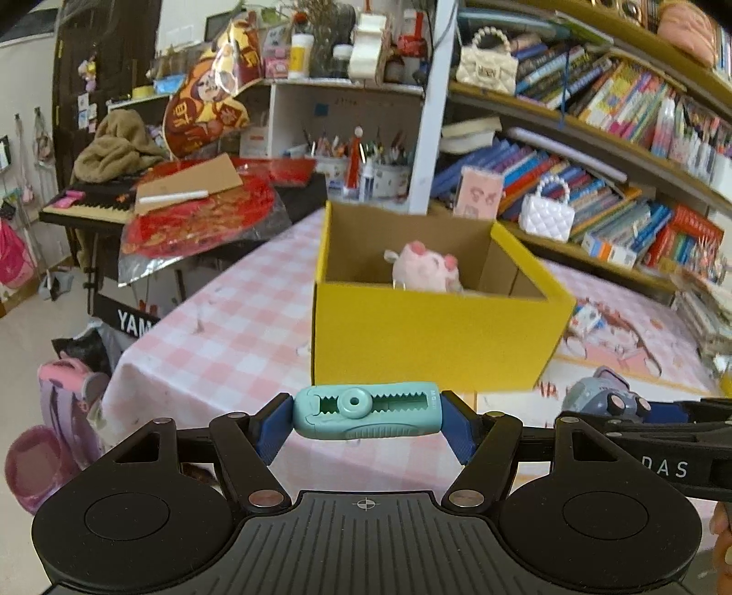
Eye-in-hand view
**Question:** I want the one farther from the camera, point <373, 332> or point <164, 426>.
**Answer:** Point <373, 332>.

**Question:** Looking at this photo, what's the depth of point <141, 208> (centimeters)?
**Answer:** About 59.2 centimetres.

**Question:** How far off is point <434, 109> from whoever took this picture (centimeters)?
**Answer:** About 59.3 centimetres.

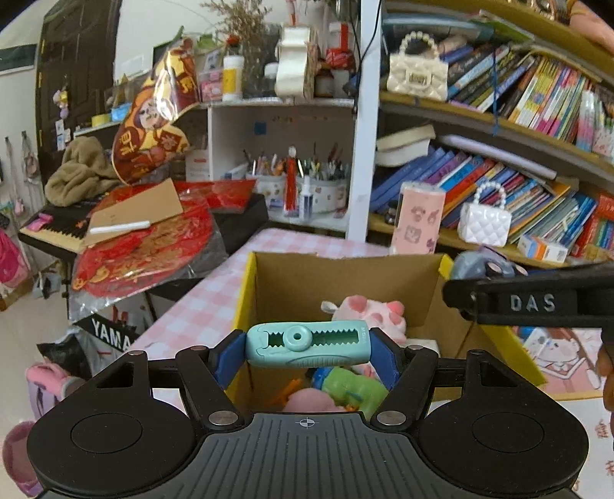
**Question:** I want the one farther from the camera, point <525, 192> or point <391, 425>.
**Answer:** Point <525, 192>.

**Question:** Looking at this photo, what's the depth of point <279, 195> (centimeters)?
**Answer:** About 77.8 centimetres.

**Question:** How far off is point <448, 194> from whoever took this picture (centimeters)?
**Answer:** About 59.5 centimetres.

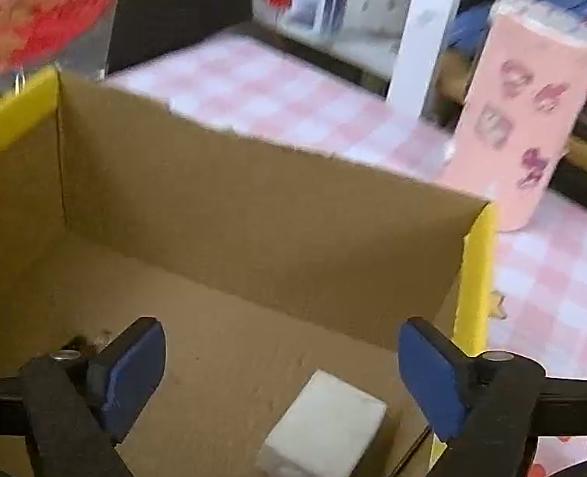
**Question:** I want the one farther from the camera, point <231, 367> or point <140, 338>.
**Answer:** Point <231, 367>.

**Question:** Looking at this photo, what's the depth of point <287, 213> (centimeters)?
**Answer:** About 29.4 centimetres.

**Question:** How far off is point <204, 11> from whoever took this picture (centimeters)?
**Answer:** About 59.0 centimetres.

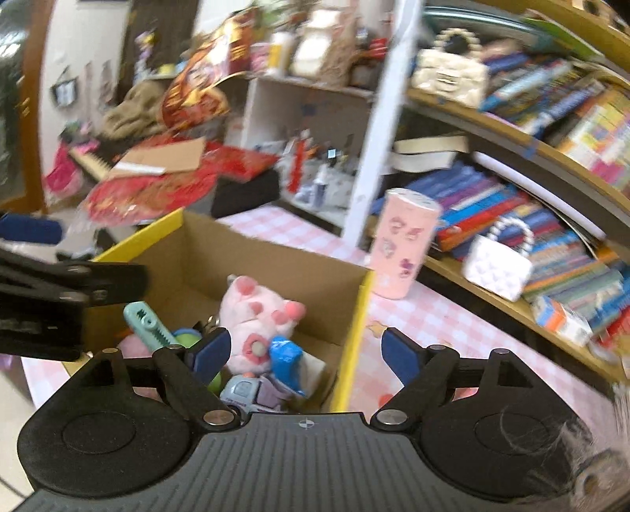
**Question:** I want the one farther from the camera, point <434, 327> or point <200, 391>.
**Answer:** Point <434, 327>.

**Question:** Looking at this photo, what's the depth of point <445, 128> (centimeters)?
**Answer:** About 50.9 centimetres.

**Question:** How far off is point <232, 97> from whoever took this picture (centimeters)?
**Answer:** About 75.3 centimetres.

